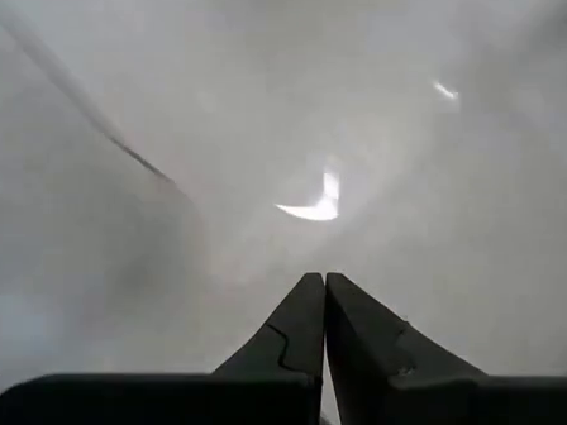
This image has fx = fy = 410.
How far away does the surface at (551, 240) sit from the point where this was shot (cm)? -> The range from the camera to the surface at (551, 240) is 35.8 cm.
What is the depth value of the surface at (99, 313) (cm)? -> The surface at (99, 313) sits 25.7 cm from the camera.
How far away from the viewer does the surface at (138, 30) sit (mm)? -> Seen from the camera, the surface at (138, 30) lies at a depth of 286 mm.
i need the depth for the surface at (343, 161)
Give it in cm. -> Measured from the camera, the surface at (343, 161) is 31.4 cm away.
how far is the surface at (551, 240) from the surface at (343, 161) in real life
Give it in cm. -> The distance from the surface at (343, 161) to the surface at (551, 240) is 20.7 cm.
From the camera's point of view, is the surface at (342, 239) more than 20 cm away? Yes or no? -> Yes.
